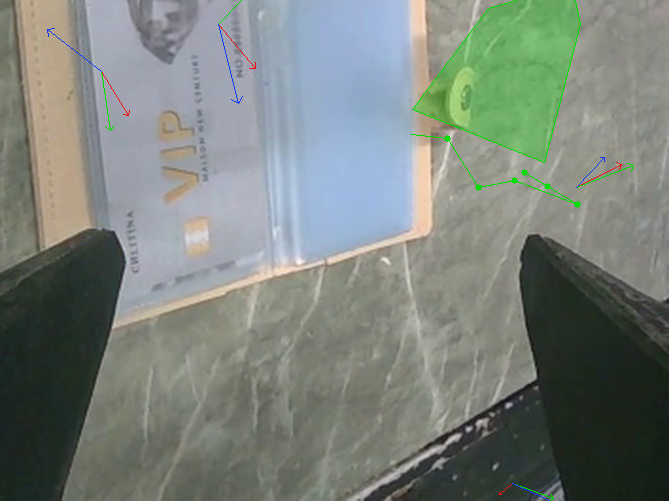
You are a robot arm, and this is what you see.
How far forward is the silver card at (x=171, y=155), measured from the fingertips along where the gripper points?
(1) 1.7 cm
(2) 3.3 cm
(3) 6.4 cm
(3)
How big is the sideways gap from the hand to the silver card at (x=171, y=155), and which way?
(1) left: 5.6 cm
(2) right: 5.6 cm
(1)
